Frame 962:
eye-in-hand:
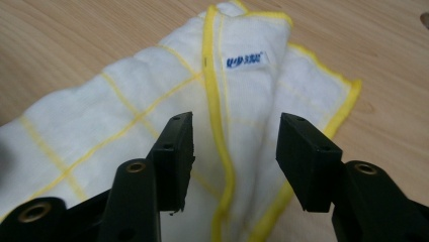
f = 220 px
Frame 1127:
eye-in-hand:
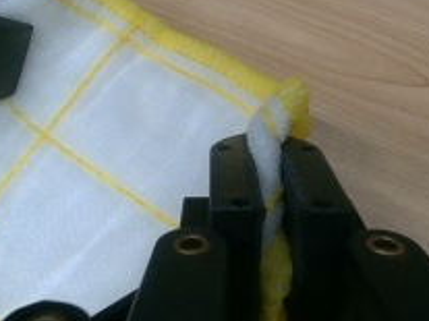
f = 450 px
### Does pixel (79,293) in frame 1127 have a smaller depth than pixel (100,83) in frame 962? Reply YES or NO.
YES

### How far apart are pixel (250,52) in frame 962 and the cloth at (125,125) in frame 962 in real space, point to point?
9.0 centimeters

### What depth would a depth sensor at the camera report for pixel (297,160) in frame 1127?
9.0 centimeters

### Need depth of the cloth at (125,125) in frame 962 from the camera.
12.5 centimeters

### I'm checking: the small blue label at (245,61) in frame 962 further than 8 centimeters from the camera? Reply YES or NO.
YES

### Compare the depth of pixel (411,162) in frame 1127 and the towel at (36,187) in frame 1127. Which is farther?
Pixel (411,162) in frame 1127

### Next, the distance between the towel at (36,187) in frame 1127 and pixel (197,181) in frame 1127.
3.8 centimeters

